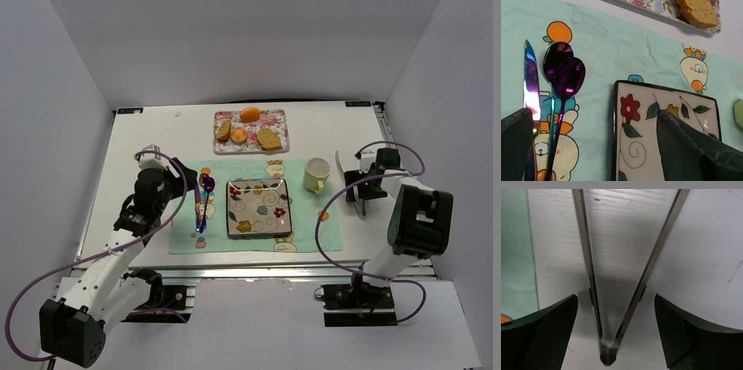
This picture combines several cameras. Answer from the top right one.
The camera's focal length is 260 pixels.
Compared with the fingertips, the bread at (x=695, y=0) sits off to the side by 6.6 inches right.
The forward distance from the fingertips along the gripper's pointing direction to the square plate at (x=665, y=86) is 6.7 inches.
The side offset from the fingertips to the knife at (x=531, y=90) works out to 3.3 inches left.
